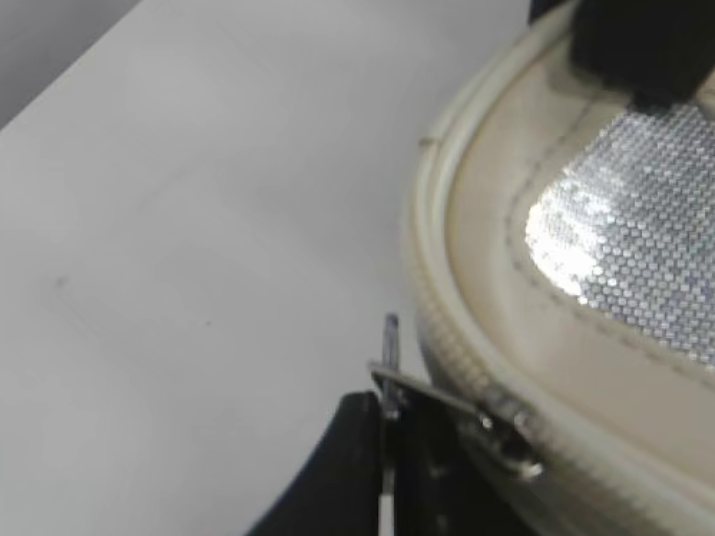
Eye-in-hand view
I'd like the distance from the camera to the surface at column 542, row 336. 90 mm
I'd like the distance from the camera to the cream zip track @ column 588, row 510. 82 mm
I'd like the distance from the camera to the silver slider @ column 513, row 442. 83 mm
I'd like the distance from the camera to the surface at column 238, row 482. 238 mm
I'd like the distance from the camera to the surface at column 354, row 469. 91 mm
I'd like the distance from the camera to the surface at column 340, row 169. 288 mm
